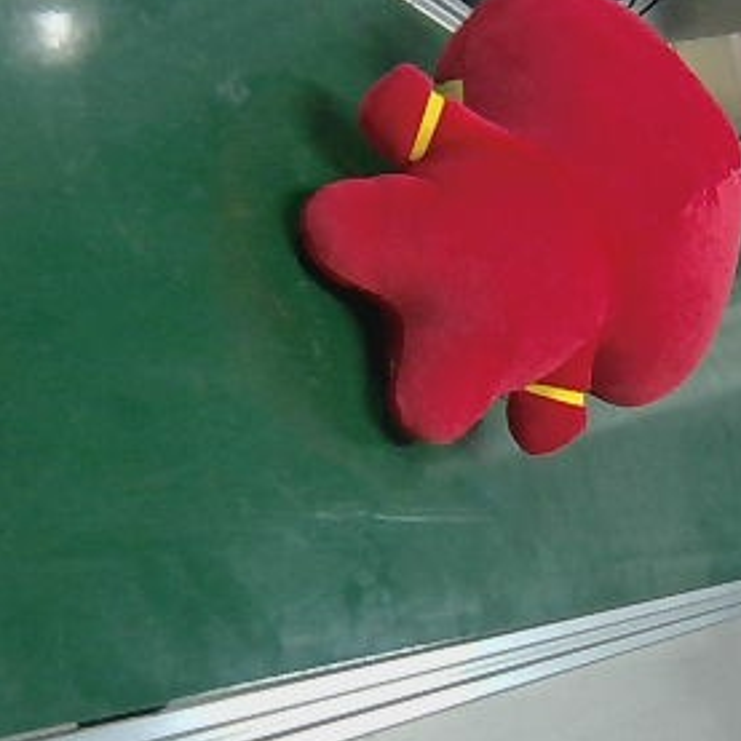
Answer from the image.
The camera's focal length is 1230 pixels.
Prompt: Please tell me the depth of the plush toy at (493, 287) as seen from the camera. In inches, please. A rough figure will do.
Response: 15 in

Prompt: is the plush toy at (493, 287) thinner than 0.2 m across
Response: yep

